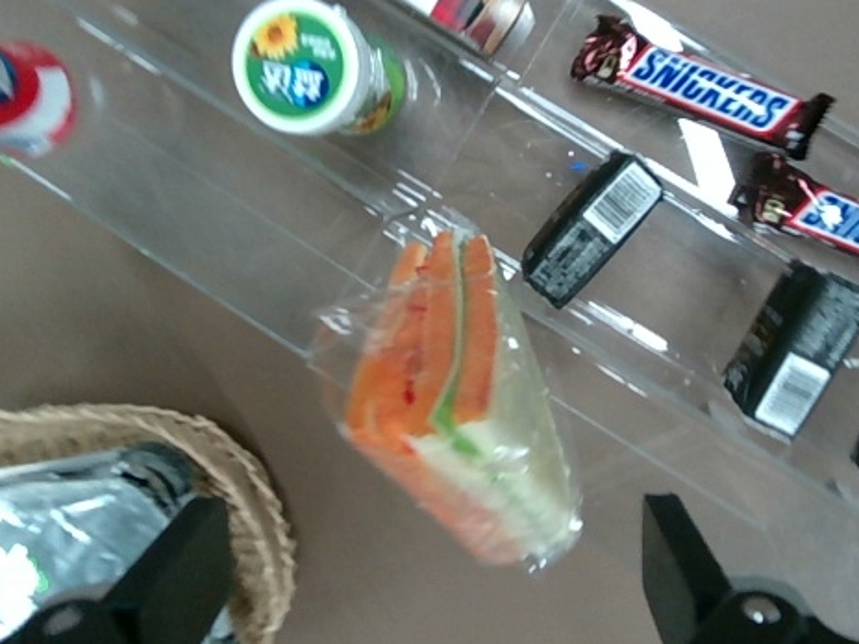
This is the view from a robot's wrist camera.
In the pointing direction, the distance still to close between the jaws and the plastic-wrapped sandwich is 2.3 inches.
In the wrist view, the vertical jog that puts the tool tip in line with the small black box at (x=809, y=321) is 0.3 inches up.
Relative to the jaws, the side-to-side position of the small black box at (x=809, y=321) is 5.8 inches right.
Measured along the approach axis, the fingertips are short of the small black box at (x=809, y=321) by 6.1 inches.
